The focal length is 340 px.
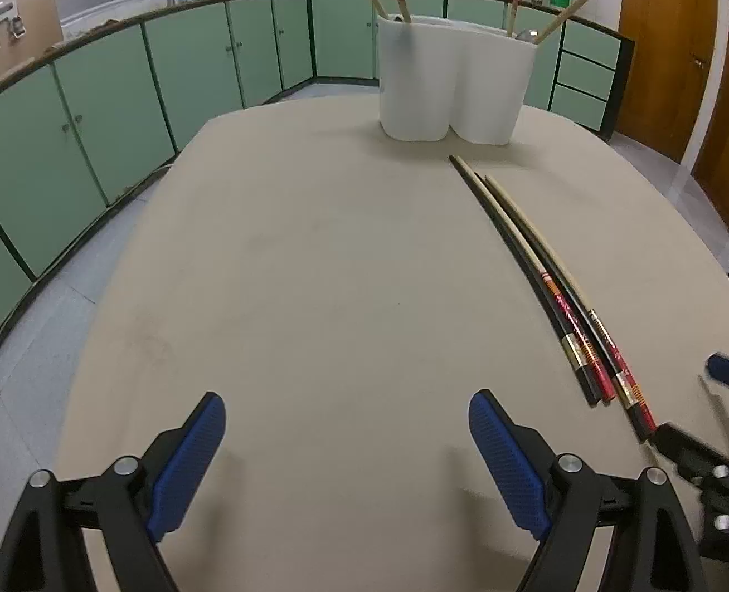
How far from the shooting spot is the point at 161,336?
0.17 m

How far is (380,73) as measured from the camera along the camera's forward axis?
0.27 meters

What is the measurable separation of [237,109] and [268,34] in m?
0.55

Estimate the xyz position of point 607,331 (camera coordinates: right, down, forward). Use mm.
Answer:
(148, 21, 168)

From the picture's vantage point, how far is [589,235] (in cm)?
22.6

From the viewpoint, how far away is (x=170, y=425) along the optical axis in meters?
0.13

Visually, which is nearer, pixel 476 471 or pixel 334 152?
pixel 476 471

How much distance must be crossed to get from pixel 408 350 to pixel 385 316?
0.075 feet

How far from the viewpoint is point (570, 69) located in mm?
1452

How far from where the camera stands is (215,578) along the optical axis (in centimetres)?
9.0

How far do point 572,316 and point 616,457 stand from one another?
0.09 metres

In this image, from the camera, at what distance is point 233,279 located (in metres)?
0.19

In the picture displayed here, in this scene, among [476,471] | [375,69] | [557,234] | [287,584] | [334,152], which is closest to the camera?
[287,584]

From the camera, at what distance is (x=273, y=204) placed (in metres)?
0.24

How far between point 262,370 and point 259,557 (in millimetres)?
86

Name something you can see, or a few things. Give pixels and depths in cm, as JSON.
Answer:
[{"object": "white two-part holder", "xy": [453, 80], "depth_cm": 26.3}]

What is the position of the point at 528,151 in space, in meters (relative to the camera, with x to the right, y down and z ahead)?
(0.177, -0.154, 0.313)

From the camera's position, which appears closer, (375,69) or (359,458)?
(359,458)
